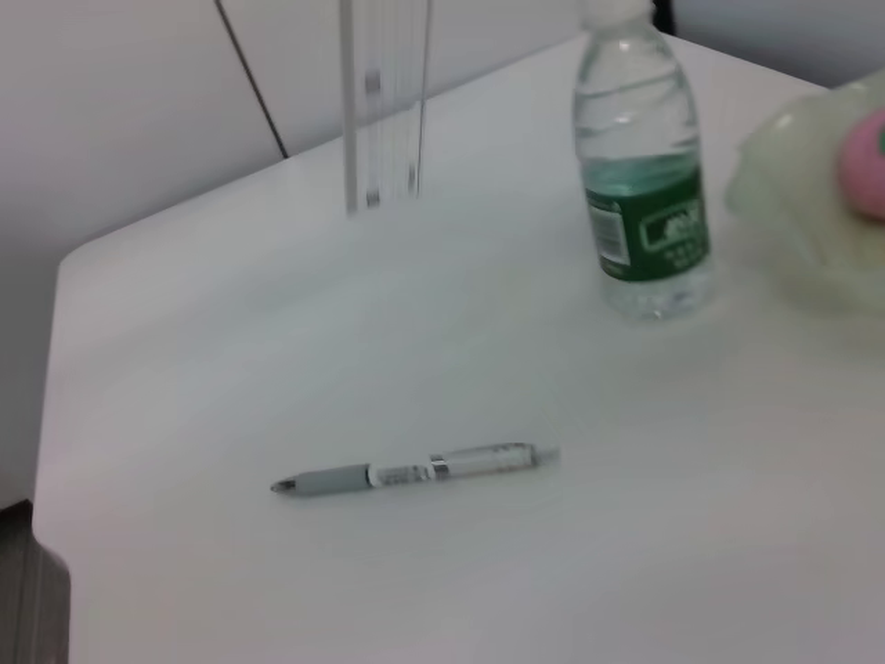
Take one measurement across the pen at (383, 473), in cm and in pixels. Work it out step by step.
True size ≈ 14.9 cm
Edges: (271, 488), (556, 450)
Size in pixels = √((556 - 271)² + (488 - 450)²) = 288 px
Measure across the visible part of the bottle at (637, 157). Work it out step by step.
True size ≈ 5.8 cm
Edges: (581, 163), (700, 152)
Size in pixels = √((700 - 581)² + (163 - 152)²) = 120 px
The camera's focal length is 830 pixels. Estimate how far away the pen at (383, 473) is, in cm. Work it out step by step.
Distance = focal length · true size / size in pixels = 830 · 14.9 / 288 = 42.9 cm
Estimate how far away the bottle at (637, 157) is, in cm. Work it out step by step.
Distance = focal length · true size / size in pixels = 830 · 5.8 / 120 = 40.1 cm
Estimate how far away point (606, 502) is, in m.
0.370
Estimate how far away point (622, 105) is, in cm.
39.5
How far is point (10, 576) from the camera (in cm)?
164.5
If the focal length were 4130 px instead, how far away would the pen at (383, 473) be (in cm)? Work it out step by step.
Distance = focal length · true size / size in pixels = 4130 · 14.9 / 288 = 213.7 cm
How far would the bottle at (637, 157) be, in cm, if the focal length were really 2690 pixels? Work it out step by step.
Distance = focal length · true size / size in pixels = 2690 · 5.8 / 120 = 130.0 cm
